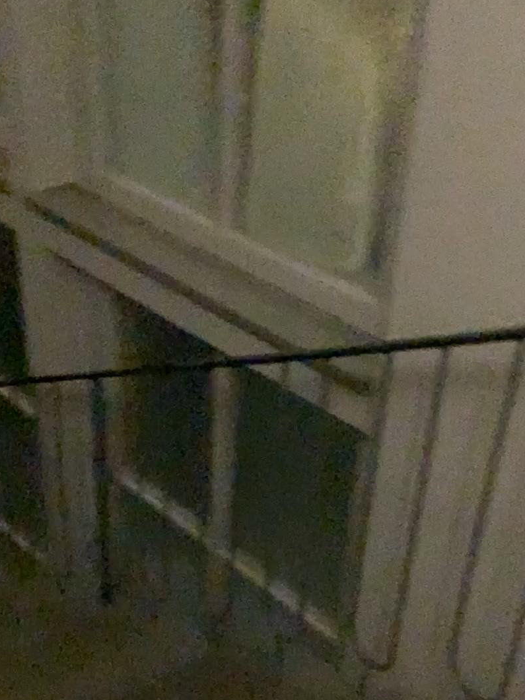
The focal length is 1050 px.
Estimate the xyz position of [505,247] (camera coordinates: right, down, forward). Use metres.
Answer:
(0.49, -0.20, 2.13)

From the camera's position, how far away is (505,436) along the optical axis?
227 centimetres

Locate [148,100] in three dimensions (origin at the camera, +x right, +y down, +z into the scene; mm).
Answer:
(-337, -738, 3190)

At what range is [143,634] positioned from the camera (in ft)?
10.5

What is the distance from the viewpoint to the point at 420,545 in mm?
2587

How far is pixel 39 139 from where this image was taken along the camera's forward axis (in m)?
3.45

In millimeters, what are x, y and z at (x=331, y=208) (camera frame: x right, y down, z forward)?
(183, -371, 2804)

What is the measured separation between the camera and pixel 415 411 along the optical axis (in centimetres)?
249

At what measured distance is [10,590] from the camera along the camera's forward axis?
12.8ft

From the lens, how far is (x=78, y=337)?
3.78 meters

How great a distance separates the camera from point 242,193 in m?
3.06

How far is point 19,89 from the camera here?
341cm

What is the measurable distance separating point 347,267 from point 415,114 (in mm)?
665

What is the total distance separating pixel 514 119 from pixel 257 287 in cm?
116
